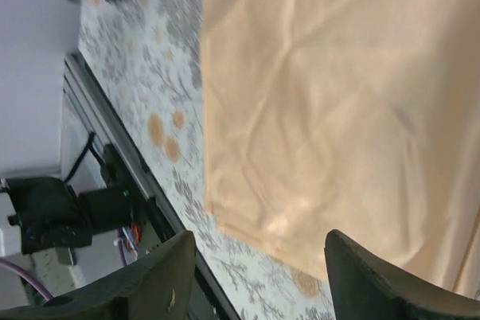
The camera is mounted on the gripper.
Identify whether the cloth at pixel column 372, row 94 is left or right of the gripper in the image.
right
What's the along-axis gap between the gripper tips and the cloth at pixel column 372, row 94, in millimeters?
97
